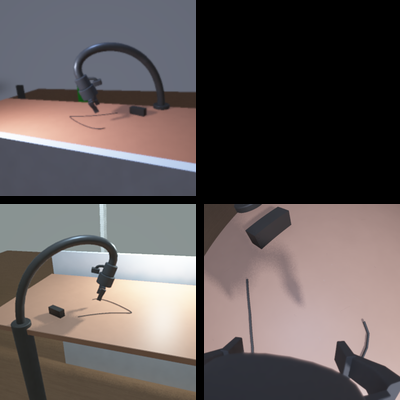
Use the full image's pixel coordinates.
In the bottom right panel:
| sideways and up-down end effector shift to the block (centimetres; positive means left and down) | 4, -16 |
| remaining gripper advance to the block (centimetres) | 11 |
